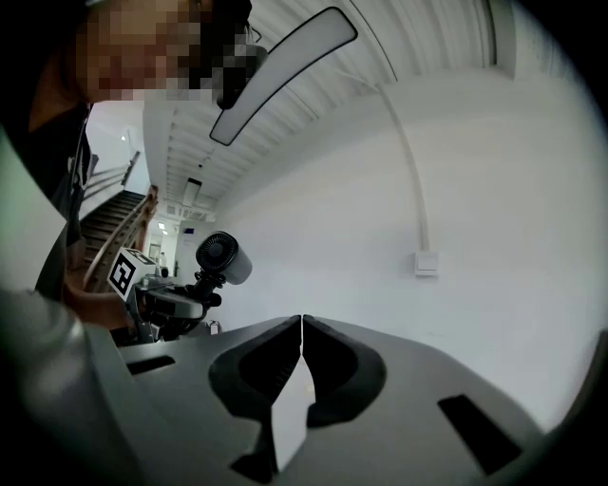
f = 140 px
Depth check: is the point at (226, 263) in front of the point at (281, 312) from the camera's point of view? yep
Estimate how far from the lens the point at (250, 316) is. 116.5 centimetres
Work out how far the point at (266, 172) is from the camera's viewpoint. 139.4 centimetres
whats closer to the camera the point at (271, 242) or the point at (202, 193) the point at (271, 242)
Range to the point at (309, 209)? 89.8 centimetres
